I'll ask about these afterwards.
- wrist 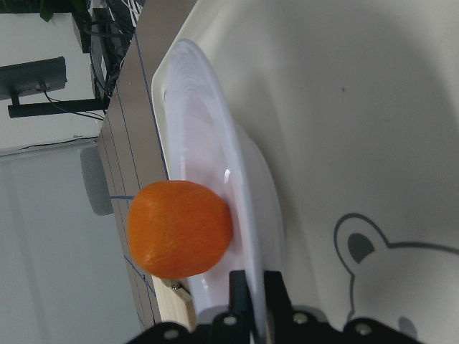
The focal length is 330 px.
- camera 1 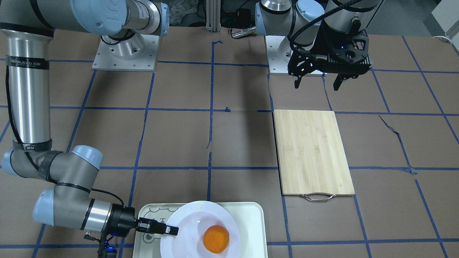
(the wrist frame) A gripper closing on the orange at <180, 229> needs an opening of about 61 millimetres.
